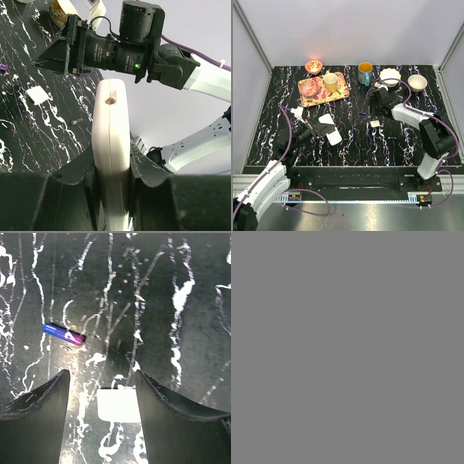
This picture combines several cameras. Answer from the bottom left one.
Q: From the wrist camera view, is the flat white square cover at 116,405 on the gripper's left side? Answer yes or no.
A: no
